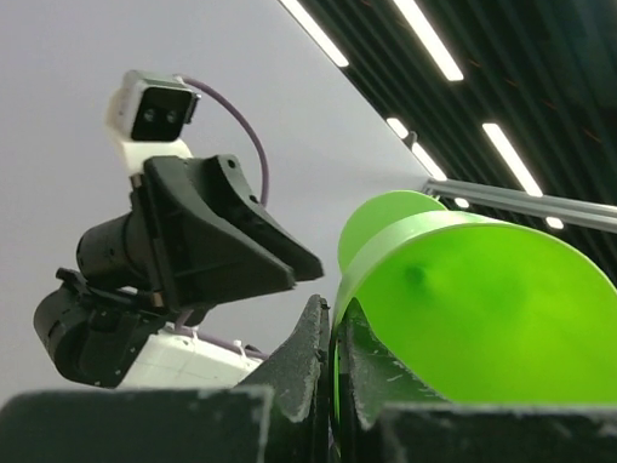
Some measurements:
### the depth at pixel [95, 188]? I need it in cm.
71.1 cm

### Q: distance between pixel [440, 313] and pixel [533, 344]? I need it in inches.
1.5 in

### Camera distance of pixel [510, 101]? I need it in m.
2.625 m

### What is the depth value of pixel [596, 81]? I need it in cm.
210.8 cm

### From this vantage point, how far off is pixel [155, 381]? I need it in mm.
417 mm

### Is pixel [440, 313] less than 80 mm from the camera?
no

